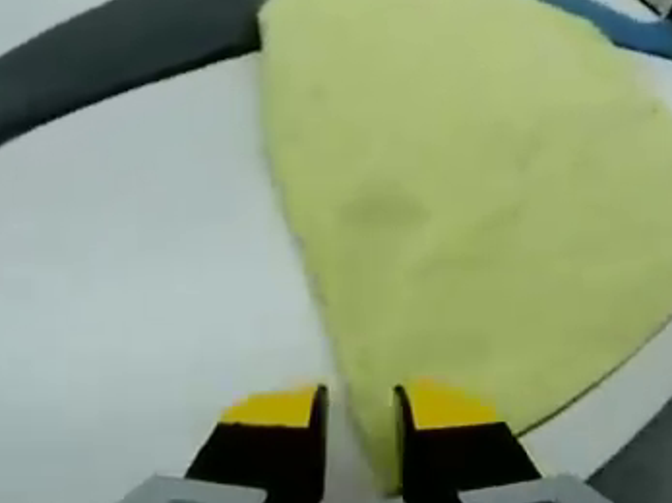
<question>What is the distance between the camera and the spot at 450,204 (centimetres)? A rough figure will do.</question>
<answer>Depth: 18 centimetres.</answer>
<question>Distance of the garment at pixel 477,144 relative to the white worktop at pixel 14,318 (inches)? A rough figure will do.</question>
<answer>9 inches</answer>
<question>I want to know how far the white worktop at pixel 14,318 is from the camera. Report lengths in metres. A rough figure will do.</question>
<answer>Its depth is about 0.13 metres.</answer>
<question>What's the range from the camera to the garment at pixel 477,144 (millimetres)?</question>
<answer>The garment at pixel 477,144 sits about 202 millimetres away.</answer>
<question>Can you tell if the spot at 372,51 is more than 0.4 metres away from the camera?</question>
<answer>no</answer>
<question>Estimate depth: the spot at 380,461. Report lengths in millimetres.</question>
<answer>Close to 125 millimetres.</answer>
